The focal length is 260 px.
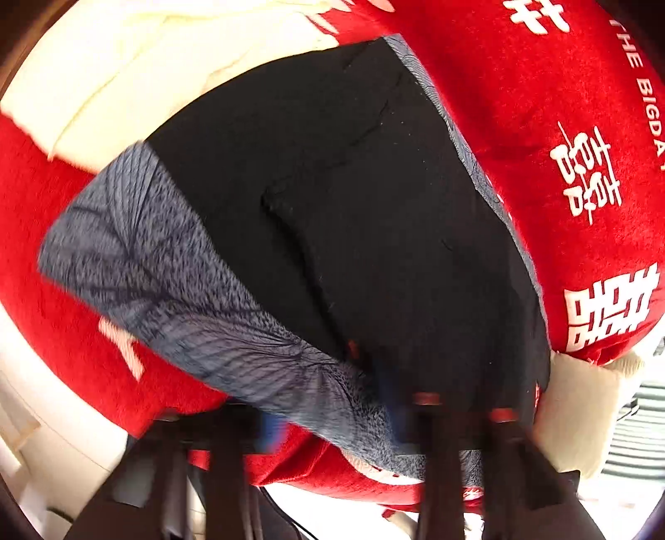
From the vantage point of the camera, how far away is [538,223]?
0.33m

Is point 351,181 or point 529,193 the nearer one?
point 351,181

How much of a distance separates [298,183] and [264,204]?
0.065 ft

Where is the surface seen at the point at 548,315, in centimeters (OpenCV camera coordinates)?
(53.9, 8.4, 47.5)

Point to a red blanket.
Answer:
[540,125]

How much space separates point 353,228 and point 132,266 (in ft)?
0.34

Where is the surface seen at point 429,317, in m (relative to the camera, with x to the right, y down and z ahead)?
(0.064, 0.023, 0.164)

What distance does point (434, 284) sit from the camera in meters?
0.17

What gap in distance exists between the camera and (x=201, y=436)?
64mm

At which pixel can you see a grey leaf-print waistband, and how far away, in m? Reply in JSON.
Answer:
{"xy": [175, 283], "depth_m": 0.082}

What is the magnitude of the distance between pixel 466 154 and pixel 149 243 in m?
0.31

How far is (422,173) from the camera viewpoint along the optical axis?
6.87 inches

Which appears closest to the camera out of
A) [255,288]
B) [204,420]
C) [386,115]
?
[204,420]

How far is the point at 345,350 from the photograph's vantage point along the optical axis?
0.12 m

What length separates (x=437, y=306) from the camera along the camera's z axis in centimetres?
16.9

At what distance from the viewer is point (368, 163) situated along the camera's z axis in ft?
0.46

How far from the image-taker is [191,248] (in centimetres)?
8.7

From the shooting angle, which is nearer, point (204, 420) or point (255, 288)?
point (204, 420)

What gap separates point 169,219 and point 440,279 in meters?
0.17
